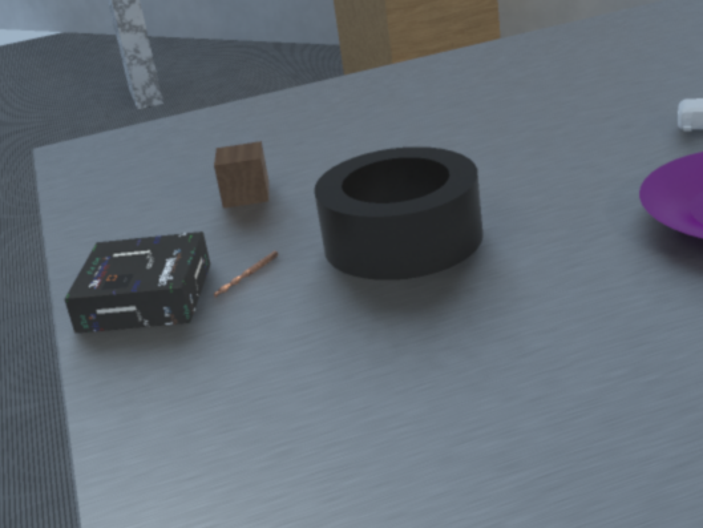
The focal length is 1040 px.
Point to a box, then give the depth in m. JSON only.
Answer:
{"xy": [138, 282], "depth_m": 0.685}

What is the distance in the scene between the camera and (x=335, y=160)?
89.7 centimetres

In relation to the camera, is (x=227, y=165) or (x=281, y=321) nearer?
(x=281, y=321)

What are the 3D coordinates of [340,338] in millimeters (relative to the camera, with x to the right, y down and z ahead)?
(-7, 46, 644)

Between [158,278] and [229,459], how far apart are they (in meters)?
0.174

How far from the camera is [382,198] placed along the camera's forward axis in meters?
0.772

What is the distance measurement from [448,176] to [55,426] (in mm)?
1509

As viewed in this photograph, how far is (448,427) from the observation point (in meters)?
0.553

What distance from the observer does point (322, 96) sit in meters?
1.048

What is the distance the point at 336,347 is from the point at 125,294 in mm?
148

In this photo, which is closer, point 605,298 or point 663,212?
point 605,298

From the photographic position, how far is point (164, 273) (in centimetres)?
69.2

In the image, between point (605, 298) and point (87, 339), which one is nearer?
point (605, 298)

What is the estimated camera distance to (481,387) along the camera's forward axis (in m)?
0.580

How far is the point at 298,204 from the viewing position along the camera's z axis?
82.7cm

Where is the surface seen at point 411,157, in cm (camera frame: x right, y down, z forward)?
(4.4, -7.8, 75.6)

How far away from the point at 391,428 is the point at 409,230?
0.544 ft

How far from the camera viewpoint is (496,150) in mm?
867

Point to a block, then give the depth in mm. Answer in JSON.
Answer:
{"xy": [242, 174], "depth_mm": 827}
